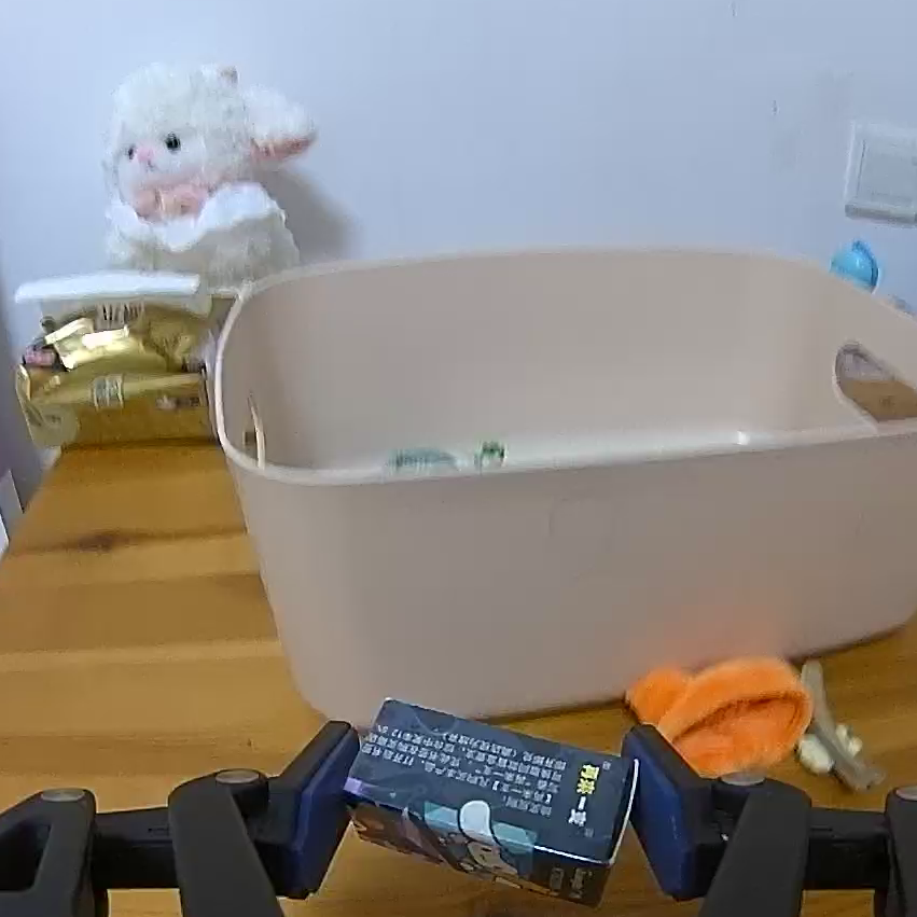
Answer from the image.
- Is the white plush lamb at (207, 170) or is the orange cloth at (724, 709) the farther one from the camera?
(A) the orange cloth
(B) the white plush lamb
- (B) the white plush lamb
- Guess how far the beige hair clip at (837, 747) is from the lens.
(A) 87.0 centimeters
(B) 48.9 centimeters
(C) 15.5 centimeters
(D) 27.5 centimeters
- (D) 27.5 centimeters
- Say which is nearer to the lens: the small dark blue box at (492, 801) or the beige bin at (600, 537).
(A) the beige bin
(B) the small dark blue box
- (B) the small dark blue box
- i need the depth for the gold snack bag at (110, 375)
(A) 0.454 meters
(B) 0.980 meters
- (A) 0.454 meters
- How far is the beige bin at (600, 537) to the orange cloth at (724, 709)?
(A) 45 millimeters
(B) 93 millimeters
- (B) 93 millimeters
